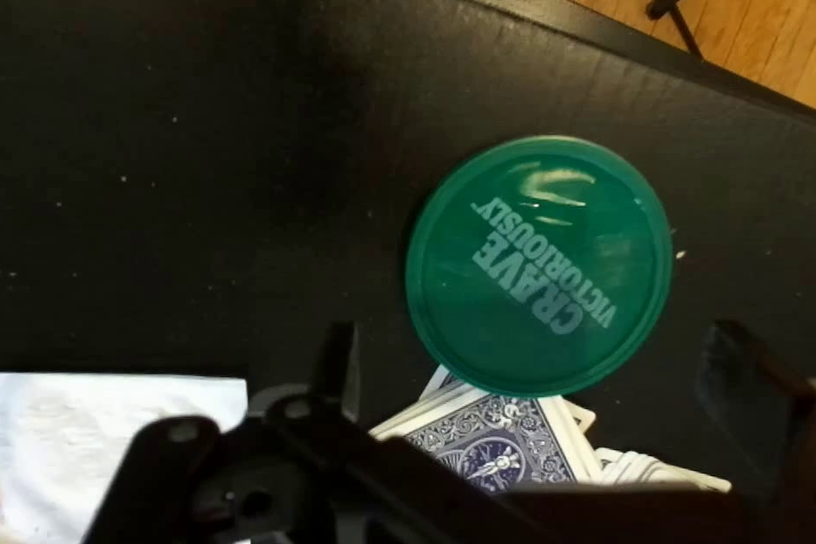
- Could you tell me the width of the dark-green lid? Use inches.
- I'd put it at 3.5 inches.
